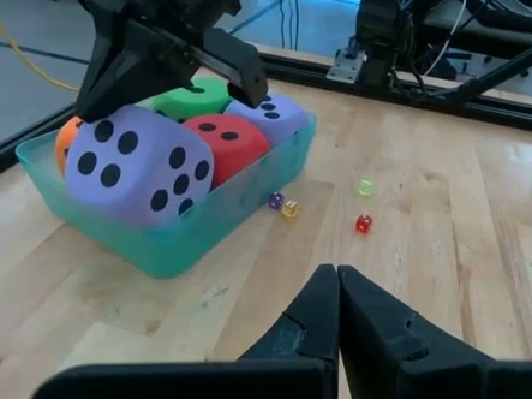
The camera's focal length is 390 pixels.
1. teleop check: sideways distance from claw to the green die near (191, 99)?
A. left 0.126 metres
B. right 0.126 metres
A. left 0.126 metres
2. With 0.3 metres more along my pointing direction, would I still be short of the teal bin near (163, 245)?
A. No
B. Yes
A. No
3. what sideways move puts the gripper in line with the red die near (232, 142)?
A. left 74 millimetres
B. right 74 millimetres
A. left 74 millimetres
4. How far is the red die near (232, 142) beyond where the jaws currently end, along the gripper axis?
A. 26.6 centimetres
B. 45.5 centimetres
A. 26.6 centimetres
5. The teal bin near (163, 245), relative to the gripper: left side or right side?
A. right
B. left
B. left
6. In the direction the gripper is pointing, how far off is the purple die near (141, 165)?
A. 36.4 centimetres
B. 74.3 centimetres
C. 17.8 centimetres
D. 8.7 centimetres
C. 17.8 centimetres
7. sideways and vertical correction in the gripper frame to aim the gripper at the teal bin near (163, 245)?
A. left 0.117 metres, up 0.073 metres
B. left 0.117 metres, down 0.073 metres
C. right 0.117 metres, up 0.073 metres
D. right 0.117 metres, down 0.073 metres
B. left 0.117 metres, down 0.073 metres
